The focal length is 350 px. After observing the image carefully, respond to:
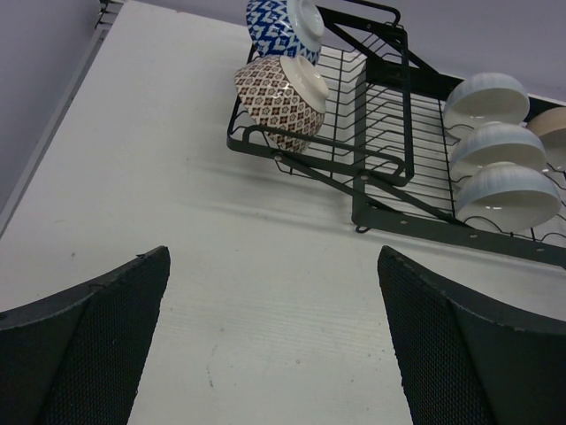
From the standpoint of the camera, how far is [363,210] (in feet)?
1.405

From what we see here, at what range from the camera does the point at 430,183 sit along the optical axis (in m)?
0.538

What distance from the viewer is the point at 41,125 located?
494mm

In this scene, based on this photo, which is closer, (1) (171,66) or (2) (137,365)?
(2) (137,365)

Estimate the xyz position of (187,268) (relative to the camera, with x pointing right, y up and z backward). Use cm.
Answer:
(-12.0, -6.3, -41.0)

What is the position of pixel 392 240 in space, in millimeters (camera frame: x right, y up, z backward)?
(144, -35, -480)

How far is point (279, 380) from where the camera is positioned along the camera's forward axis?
374 millimetres

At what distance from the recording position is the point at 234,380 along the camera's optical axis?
1.201 ft

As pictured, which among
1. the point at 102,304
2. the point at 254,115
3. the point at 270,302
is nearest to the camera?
the point at 102,304

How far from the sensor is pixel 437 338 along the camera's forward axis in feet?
0.298

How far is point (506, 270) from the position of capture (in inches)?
19.48

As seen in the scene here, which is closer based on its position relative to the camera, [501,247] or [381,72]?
[501,247]

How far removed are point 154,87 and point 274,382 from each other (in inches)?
17.71

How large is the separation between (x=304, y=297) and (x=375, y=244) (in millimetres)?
126

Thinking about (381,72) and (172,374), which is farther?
(381,72)

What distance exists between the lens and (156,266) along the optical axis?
12.8 centimetres

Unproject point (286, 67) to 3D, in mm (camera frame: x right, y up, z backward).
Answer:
(-3, 149, -347)

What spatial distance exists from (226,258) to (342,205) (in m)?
0.179

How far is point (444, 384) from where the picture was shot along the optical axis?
8.7cm

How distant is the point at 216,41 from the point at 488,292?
0.587 meters

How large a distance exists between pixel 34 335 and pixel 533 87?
85.6cm

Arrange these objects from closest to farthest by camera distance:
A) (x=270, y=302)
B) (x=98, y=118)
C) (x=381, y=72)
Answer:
(x=270, y=302) < (x=98, y=118) < (x=381, y=72)

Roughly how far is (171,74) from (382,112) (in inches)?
13.79
